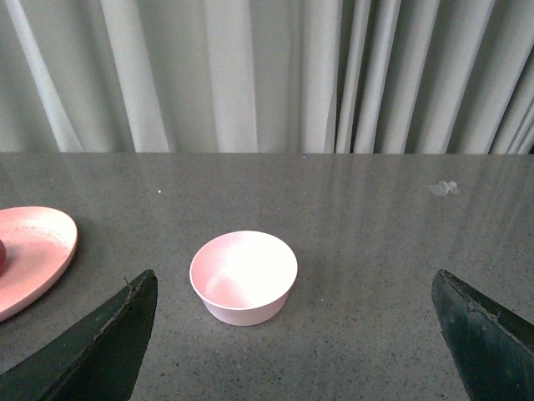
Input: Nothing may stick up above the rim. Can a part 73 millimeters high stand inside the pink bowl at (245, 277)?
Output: No.
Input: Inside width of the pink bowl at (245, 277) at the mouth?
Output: Approx. 113 millimeters.
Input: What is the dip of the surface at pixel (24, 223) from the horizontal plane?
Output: Approx. 36°.
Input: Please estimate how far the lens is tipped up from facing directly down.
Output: Approx. 57°.
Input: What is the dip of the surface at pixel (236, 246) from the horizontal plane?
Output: Approx. 72°.
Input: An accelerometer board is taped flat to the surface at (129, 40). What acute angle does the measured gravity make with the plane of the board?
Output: Approx. 3°.
